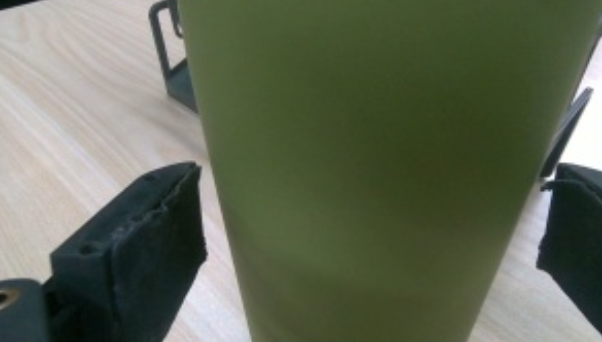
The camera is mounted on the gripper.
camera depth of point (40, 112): 303 millimeters
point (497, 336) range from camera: 176 millimeters
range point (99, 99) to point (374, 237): 281 millimeters
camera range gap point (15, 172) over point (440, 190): 186 millimeters
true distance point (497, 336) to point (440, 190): 132 millimeters
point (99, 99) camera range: 312 millimeters
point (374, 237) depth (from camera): 81 millimeters
